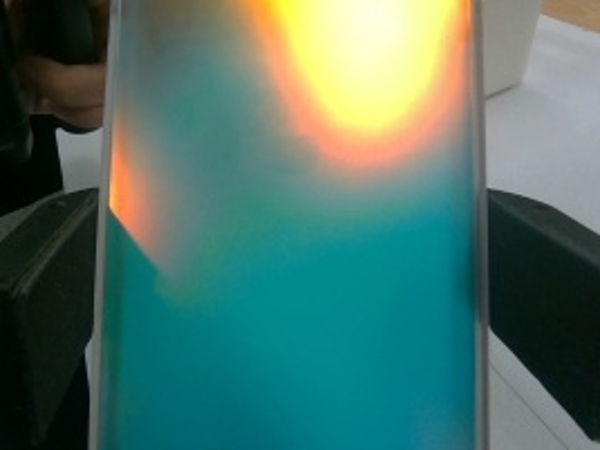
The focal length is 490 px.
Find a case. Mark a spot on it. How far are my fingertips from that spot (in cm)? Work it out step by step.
Where the fingertips would meet: pixel (281, 231), depth ≈ 11.2 cm
Case: pixel (296, 204), depth ≈ 7.8 cm
Ahead = object depth − fingertip depth = 7.8 − 11.2 = -3.4 cm
Right of the fingertips ≈ 0.0 cm
Down from the fingertips ≈ -0.7 cm
Distance = √(ahead² + right² + down²) = √((-3.4)² + 0.0² + (-0.7)²) = 3.5 cm
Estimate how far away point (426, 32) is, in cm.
8.0
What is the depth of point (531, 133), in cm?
36.5
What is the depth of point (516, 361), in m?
0.240
